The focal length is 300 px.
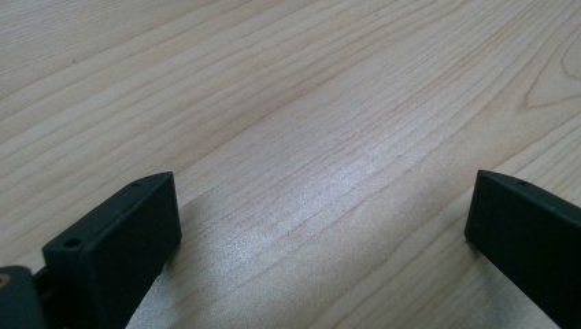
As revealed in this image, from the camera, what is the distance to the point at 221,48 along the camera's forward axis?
15.4 centimetres

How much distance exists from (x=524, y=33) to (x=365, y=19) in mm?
86

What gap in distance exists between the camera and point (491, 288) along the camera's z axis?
9.8cm

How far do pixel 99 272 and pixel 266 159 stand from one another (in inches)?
3.05

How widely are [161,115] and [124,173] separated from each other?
3.0cm

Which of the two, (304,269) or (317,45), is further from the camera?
(317,45)

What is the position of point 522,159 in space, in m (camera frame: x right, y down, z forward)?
(0.099, -0.002, 0.126)

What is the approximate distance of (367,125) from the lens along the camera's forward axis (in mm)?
134

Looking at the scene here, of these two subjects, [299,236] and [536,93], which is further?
[536,93]

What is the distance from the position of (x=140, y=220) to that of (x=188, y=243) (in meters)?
0.043

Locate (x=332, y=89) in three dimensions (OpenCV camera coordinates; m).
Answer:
(0.020, -0.036, 0.143)

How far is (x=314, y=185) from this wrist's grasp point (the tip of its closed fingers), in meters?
0.007

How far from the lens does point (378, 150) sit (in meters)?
0.128

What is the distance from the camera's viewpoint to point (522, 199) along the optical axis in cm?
7.3

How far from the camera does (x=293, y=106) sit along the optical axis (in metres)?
0.138

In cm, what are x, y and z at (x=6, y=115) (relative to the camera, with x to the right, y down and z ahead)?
(-13.0, -2.3, 13.5)

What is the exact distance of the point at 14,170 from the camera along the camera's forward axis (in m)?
0.123

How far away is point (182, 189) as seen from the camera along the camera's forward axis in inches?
4.70

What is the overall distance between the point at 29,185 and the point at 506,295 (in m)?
0.176

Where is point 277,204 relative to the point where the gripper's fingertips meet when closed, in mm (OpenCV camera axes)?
(-15, 8, 3)

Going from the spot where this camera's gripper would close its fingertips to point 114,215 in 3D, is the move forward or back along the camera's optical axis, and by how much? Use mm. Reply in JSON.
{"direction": "back", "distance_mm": 50}

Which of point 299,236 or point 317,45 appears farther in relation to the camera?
point 317,45

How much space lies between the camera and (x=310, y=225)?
0.113 m

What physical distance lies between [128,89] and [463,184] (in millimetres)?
156

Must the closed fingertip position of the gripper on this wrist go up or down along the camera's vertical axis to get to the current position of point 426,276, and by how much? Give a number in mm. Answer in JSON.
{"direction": "down", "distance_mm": 32}
